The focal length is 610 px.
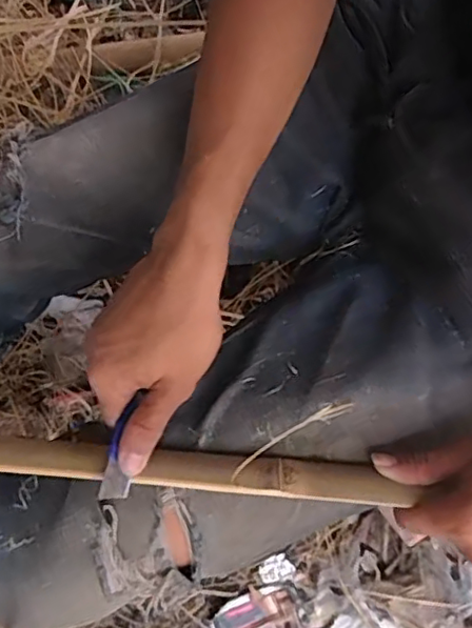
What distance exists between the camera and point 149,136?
18.18 inches

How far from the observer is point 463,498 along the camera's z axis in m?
0.39

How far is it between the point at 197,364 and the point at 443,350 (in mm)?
177

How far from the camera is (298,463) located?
43.1 centimetres

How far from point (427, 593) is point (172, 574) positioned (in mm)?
344

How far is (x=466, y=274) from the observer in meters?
0.39

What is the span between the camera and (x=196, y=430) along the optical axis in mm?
437

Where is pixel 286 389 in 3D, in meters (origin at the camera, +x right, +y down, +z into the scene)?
(0.033, 0.049, 0.439)

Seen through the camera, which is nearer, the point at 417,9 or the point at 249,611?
the point at 417,9

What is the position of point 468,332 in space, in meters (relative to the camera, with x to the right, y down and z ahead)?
(0.163, 0.009, 0.451)

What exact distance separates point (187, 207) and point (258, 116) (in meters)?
0.08

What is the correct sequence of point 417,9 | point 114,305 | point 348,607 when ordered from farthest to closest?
point 348,607, point 417,9, point 114,305

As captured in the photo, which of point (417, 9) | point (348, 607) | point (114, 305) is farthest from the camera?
point (348, 607)

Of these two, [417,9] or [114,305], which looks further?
[417,9]

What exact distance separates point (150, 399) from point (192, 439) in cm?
6.3

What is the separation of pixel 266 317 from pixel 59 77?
0.44 metres

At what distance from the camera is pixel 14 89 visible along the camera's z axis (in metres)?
0.66

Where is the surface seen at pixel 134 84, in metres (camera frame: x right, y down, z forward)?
(-0.122, -0.275, 0.685)

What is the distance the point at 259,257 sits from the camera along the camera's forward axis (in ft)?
1.70

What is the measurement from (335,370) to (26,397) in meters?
0.37

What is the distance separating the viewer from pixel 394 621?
662mm

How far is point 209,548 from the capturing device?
1.435 feet
